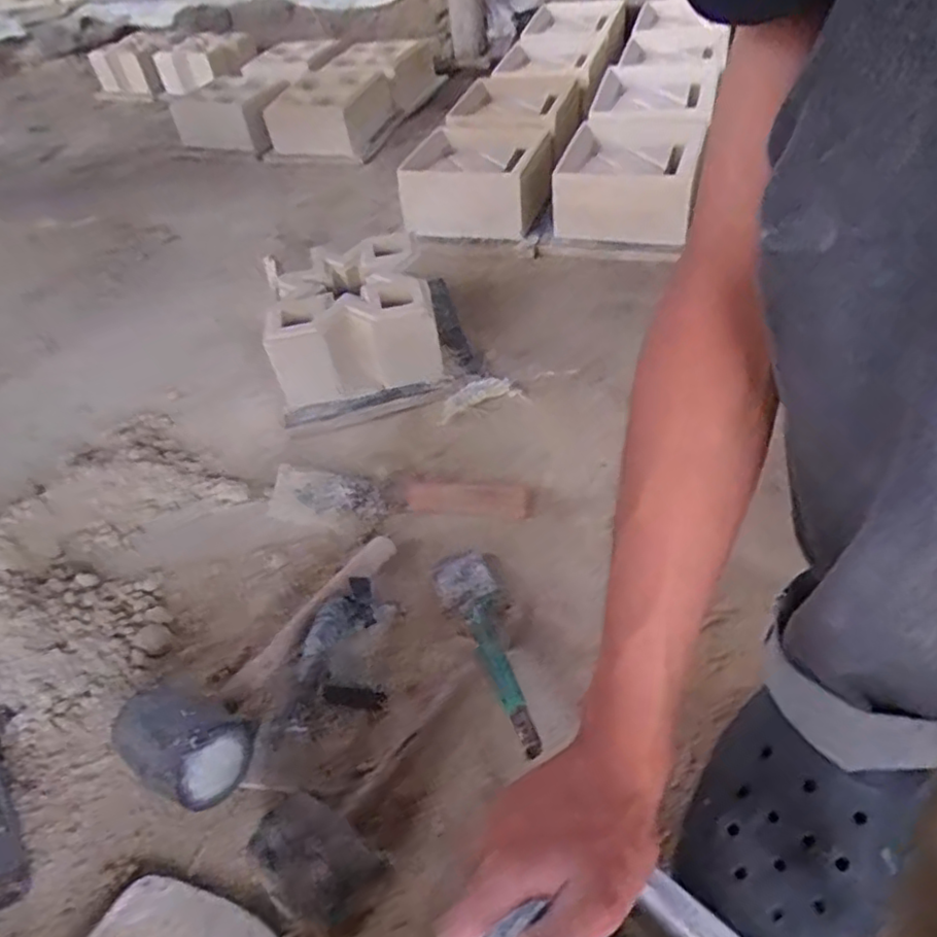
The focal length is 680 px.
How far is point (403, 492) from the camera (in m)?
0.709
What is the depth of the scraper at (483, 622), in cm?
58.3
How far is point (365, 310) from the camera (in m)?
0.837
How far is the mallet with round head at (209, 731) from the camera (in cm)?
60.5
